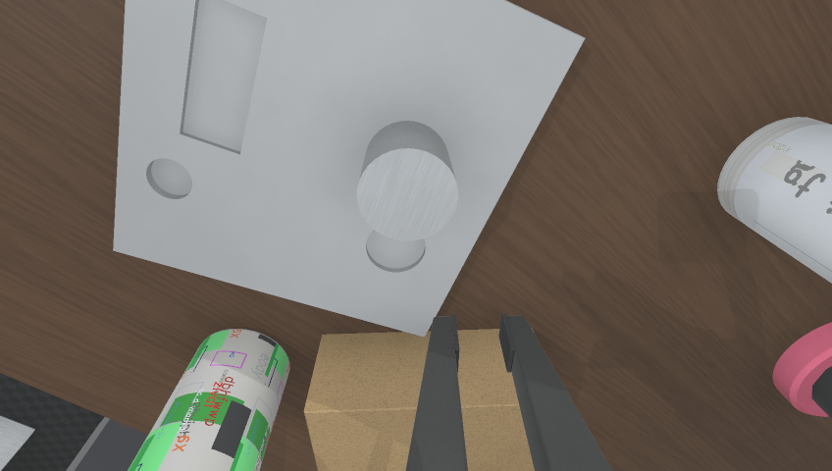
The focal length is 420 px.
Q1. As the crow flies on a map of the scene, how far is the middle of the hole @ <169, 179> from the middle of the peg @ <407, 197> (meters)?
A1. 0.129

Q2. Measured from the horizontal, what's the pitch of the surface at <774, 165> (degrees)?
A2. 90

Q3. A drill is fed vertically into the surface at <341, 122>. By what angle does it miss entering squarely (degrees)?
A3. 0

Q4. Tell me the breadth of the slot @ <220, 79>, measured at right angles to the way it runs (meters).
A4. 0.031

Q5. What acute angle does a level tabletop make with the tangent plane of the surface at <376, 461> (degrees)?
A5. 0

